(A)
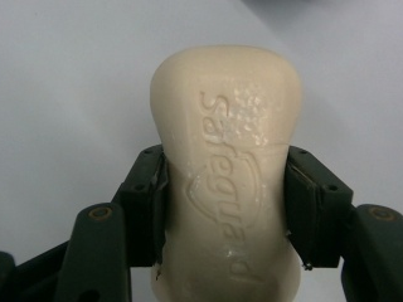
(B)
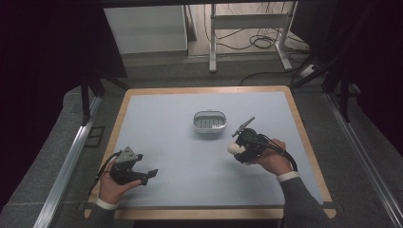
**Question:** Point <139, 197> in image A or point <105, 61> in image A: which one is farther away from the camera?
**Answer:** point <105, 61> in image A

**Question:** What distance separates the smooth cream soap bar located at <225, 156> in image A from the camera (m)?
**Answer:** 0.080 meters

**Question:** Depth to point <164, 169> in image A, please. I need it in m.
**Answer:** 0.087 meters

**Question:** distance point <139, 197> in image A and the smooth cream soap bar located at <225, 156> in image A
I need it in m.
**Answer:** 0.027 meters

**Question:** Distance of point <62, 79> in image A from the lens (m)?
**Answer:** 0.177 meters

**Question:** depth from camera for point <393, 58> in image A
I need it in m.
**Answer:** 0.197 meters

